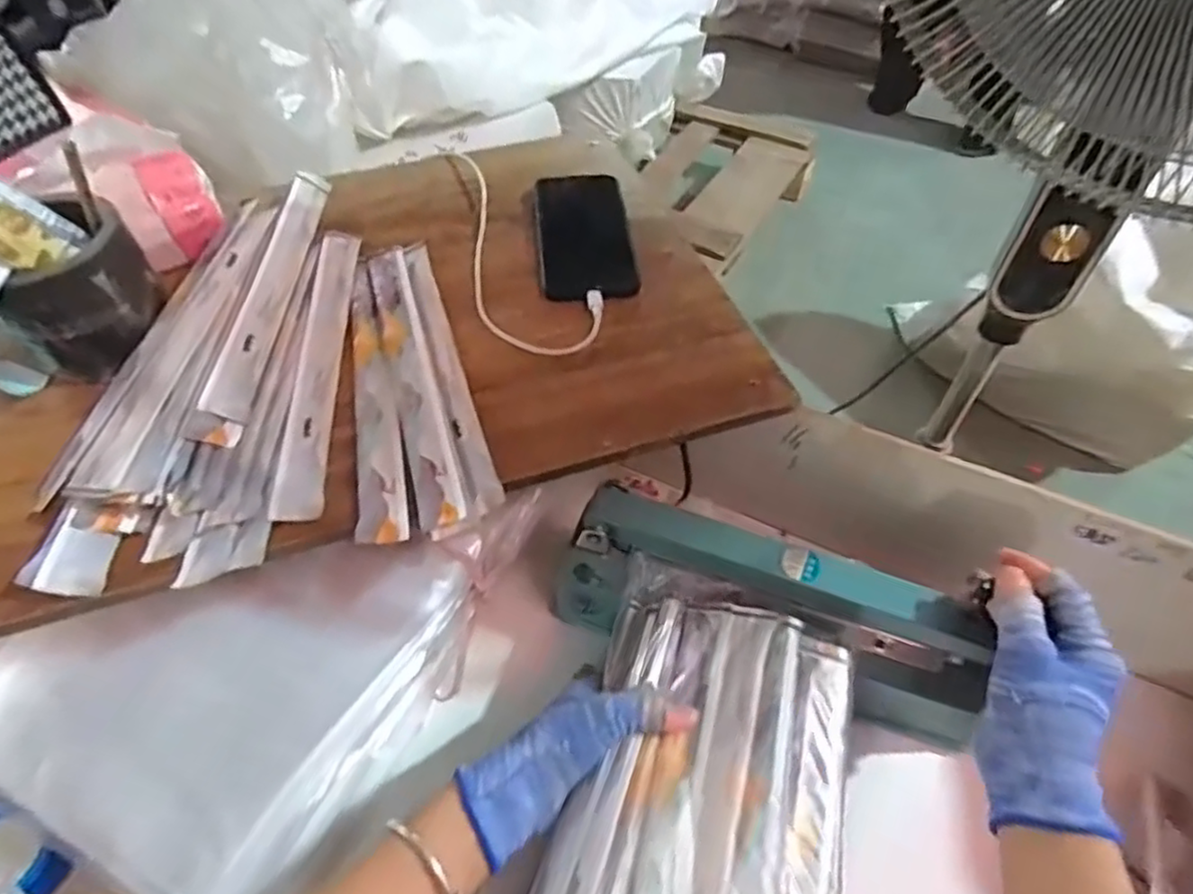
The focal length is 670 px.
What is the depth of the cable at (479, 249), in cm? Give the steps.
Edge pixels: (442, 155), (600, 324)
True span ≈ 19.5 cm
Span in the image = sqrt((600 - 442)^2 + (324 - 155)^2) = 231 px
Distance from the camera = focal length * true span / span in the image = 670 * 19.5 / 231 = 56.6 cm
